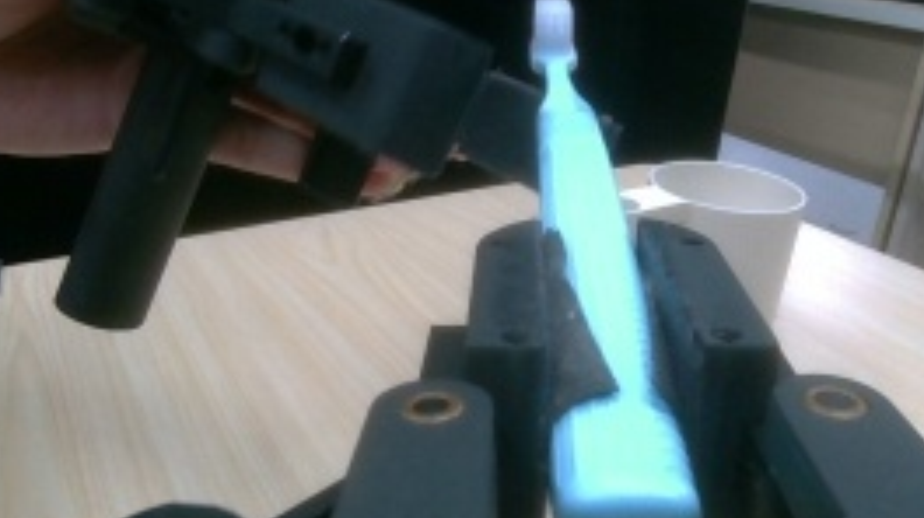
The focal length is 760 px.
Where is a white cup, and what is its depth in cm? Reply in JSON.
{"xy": [687, 204], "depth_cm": 32.7}
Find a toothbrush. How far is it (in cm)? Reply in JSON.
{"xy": [628, 509], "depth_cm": 6.6}
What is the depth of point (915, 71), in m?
1.437
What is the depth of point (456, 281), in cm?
45.7
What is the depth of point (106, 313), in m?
0.212
